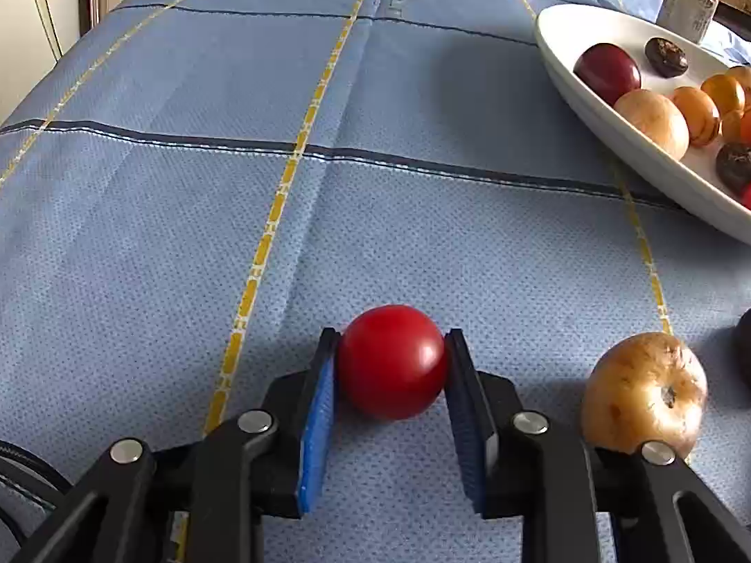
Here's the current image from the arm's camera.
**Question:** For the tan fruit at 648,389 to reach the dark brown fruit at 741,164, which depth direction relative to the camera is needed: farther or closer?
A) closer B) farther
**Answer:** B) farther

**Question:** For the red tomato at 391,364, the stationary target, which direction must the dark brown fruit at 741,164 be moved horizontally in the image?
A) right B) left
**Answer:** B) left

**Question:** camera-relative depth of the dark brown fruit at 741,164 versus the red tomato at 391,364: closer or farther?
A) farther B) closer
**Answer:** A) farther

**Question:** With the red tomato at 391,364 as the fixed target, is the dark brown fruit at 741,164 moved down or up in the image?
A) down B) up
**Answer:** A) down

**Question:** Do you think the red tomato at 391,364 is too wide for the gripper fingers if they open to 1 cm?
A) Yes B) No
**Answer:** A) Yes

